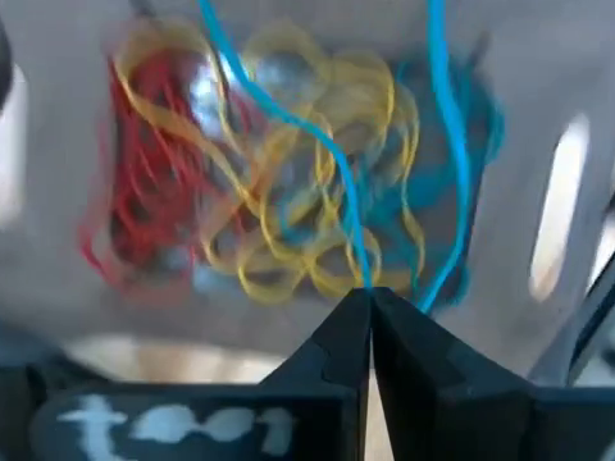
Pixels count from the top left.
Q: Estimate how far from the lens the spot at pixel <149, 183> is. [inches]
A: It's roughly 8.1 in from the lens.
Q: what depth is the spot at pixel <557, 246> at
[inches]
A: 7.8 in.
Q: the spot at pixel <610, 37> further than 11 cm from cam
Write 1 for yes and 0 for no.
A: 1
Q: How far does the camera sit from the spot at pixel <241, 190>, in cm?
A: Estimated at 20.2 cm.
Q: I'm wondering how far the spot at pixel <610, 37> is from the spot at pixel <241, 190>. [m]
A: Just about 0.187 m.
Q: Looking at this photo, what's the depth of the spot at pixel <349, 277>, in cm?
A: Close to 20.5 cm.
